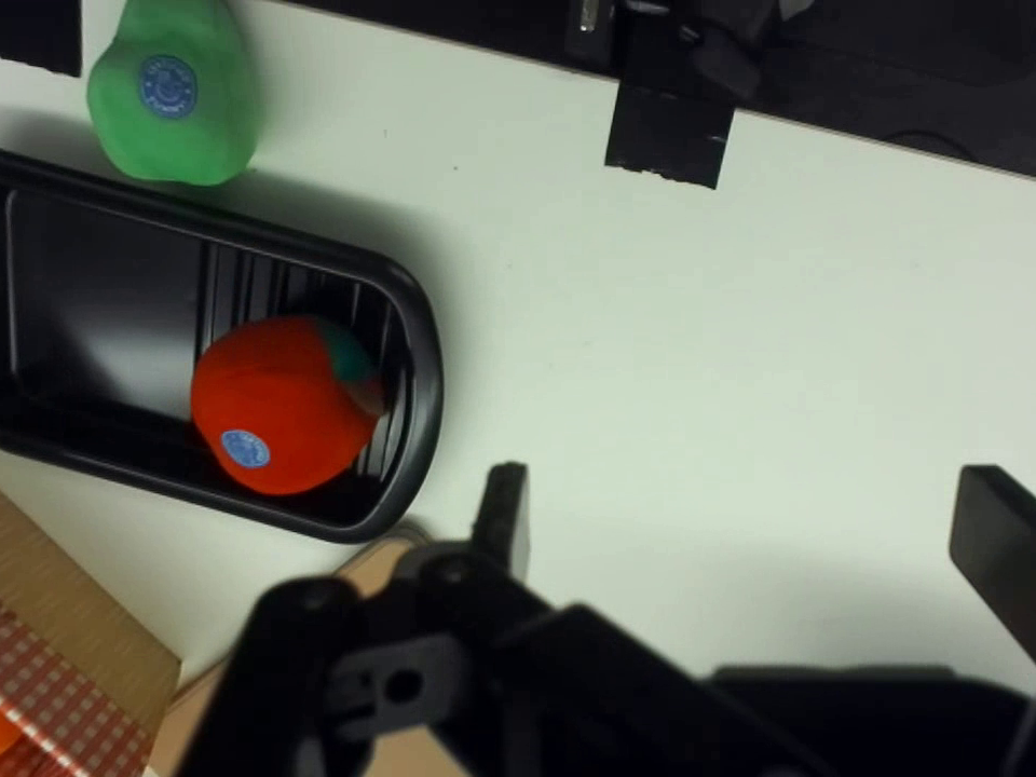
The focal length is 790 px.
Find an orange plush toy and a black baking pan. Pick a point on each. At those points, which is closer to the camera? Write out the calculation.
Orange plush toy: at (286, 384), depth ≈ 31.9 cm
Black baking pan: at (85, 276), depth ≈ 39.6 cm
Comparison: 31.9 < 39.6
Closer: orange plush toy
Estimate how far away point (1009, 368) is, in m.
0.353
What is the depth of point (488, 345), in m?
0.380
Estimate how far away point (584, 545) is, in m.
0.412
